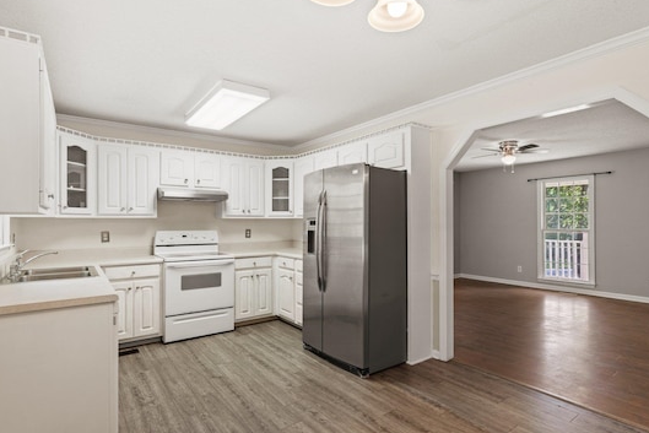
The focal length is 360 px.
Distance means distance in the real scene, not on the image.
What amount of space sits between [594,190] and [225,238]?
646 cm

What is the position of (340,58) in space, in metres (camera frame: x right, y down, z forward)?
(0.12, -1.17, 2.69)

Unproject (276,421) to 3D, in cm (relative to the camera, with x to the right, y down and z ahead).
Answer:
(-32, 138, 241)

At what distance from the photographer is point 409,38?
239 centimetres

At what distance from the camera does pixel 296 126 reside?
180 inches

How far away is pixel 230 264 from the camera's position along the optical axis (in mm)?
4386

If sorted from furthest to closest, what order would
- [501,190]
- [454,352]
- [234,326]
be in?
[501,190]
[234,326]
[454,352]

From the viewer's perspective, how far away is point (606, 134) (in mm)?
4917

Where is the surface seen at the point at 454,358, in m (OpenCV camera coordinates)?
(1.28, 1.40, 3.50)

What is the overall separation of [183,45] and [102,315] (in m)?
1.81

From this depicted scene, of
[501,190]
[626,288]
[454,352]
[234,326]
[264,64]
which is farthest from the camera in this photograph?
[501,190]

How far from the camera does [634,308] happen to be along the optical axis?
548 centimetres

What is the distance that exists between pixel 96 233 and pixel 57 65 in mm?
2008

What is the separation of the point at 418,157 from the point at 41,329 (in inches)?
120

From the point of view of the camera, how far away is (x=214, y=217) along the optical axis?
4.99 metres

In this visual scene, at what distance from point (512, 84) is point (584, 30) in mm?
711

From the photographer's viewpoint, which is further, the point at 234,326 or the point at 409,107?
the point at 234,326

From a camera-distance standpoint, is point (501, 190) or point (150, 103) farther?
point (501, 190)

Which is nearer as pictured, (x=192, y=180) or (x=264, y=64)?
(x=264, y=64)

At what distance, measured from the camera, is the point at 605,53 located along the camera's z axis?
2.45 meters

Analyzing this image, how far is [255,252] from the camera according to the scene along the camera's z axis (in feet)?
16.6

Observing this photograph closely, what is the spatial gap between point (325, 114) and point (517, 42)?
2074mm

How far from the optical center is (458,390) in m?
2.83
